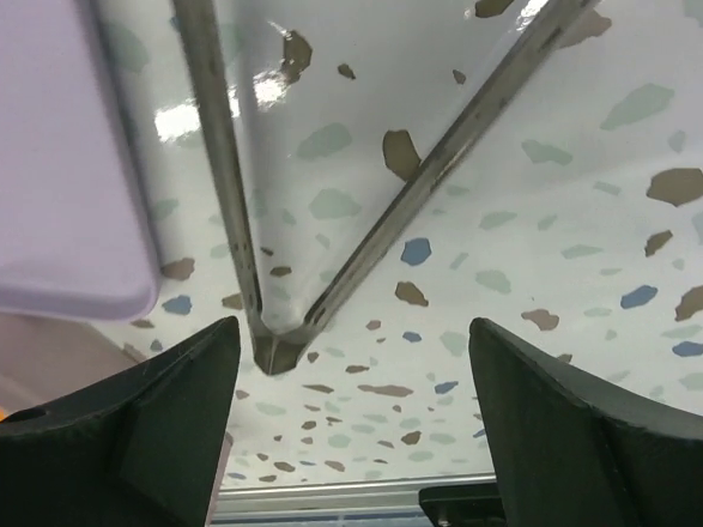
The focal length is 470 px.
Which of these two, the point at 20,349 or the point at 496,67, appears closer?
the point at 496,67

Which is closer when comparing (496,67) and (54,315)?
(496,67)

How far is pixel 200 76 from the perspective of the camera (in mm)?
151

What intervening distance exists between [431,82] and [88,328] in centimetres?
21.8

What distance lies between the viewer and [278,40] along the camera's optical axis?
14.2 cm

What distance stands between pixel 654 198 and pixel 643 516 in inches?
5.52

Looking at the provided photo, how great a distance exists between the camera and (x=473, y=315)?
0.721 feet

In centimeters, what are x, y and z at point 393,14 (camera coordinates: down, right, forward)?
(-7.1, 1.2, 13.5)

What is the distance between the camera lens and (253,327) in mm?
238

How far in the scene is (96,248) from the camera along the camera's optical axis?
20.5cm

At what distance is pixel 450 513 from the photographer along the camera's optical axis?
355mm

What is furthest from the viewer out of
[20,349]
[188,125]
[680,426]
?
[20,349]

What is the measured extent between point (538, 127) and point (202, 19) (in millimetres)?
109

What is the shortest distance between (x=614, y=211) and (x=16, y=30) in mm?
208

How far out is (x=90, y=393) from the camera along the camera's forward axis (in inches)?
3.41

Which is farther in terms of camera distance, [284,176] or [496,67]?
[284,176]

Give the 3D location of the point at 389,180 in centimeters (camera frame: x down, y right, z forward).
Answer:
(-3.0, 1.4, 17.3)

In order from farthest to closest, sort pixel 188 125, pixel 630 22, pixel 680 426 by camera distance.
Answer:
pixel 188 125
pixel 630 22
pixel 680 426

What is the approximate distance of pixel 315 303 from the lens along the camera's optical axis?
0.223 meters

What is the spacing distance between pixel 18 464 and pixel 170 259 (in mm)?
167

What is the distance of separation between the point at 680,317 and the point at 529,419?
15.9 cm

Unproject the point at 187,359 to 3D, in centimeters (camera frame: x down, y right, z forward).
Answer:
(2.1, -3.7, 10.5)

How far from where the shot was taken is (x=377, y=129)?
0.523ft
